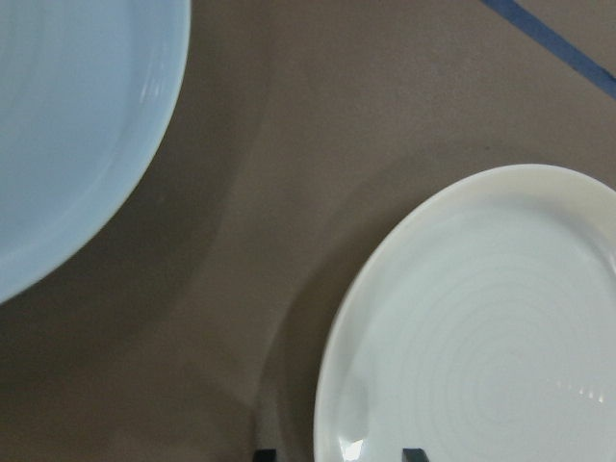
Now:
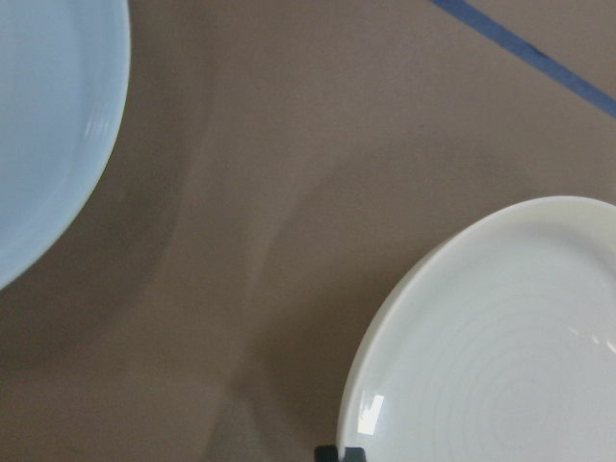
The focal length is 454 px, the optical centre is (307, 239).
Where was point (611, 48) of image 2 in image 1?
out of view
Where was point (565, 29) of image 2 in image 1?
out of view
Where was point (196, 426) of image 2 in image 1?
out of view
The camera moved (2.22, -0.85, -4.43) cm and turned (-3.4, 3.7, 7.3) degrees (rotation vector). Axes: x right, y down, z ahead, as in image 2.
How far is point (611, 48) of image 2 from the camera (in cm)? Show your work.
Match in image 1: out of view, so can't triangulate
Estimated depth ≈ 29.3 cm
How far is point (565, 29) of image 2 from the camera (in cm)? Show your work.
Match in image 1: out of view, so can't triangulate
Estimated depth ≈ 27.8 cm
